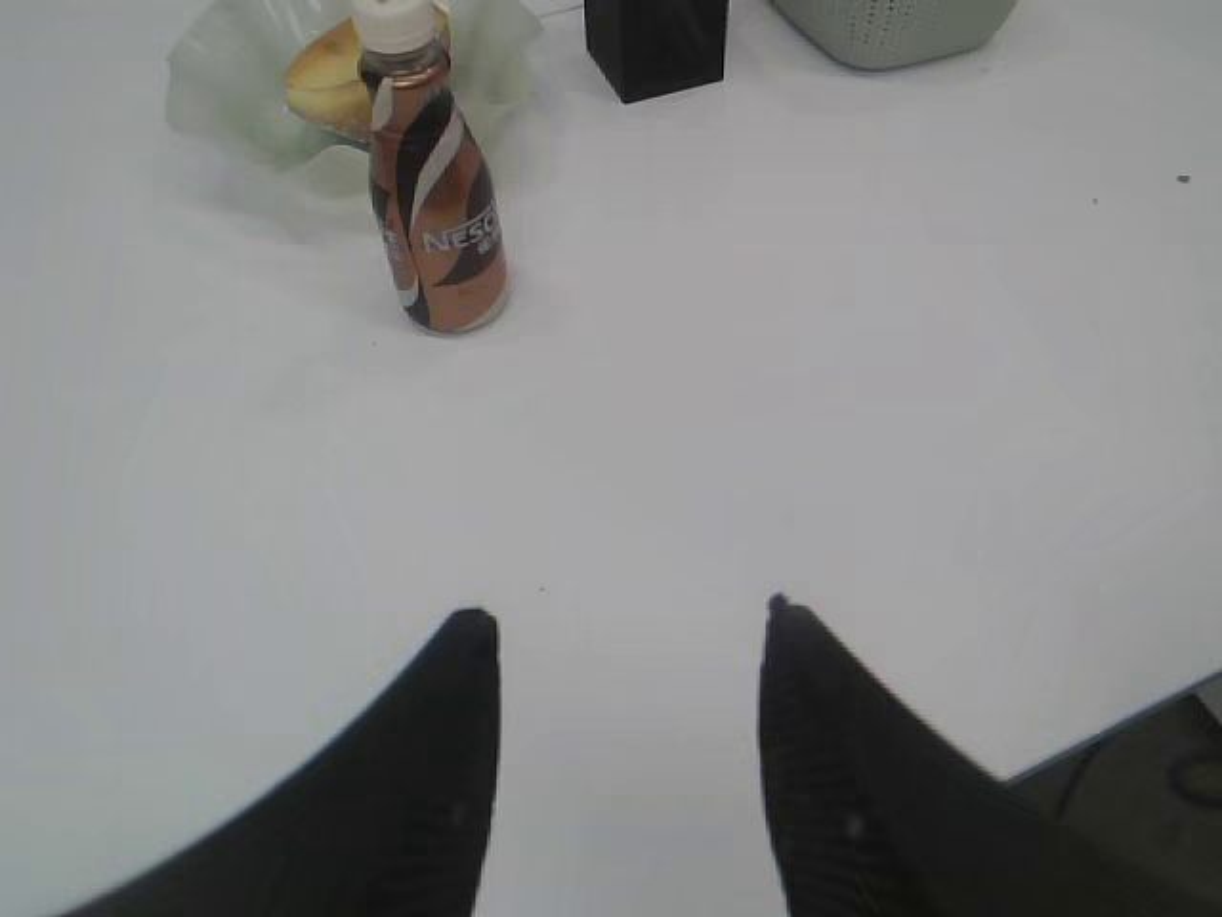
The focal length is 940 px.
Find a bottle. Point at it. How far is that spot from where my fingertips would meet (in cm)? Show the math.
Where the fingertips would meet: at (629, 675), depth ≈ 12.0 cm
Bottle: at (430, 180), depth ≈ 41.8 cm
Forward = object depth − fingertip depth = 41.8 − 12.0 = 29.8 cm
Right of the fingertips ≈ -8.3 cm
Down from the fingertips ≈ -14.1 cm
Straight-line distance = √(forward² + right² + down²) = √(29.8² + (-8.3)² + (-14.1)²) = 34.0 cm
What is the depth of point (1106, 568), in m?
0.40
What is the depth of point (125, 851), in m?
0.34
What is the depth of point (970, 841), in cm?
7.0
